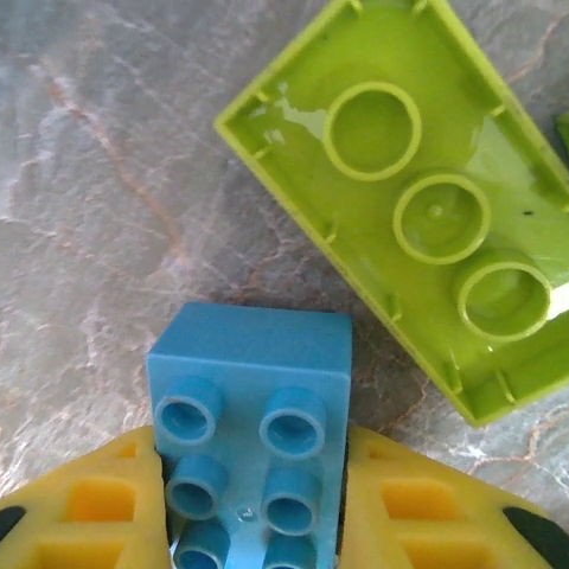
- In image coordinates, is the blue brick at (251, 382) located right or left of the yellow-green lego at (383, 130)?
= left
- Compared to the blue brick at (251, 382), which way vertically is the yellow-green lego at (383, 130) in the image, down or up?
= up
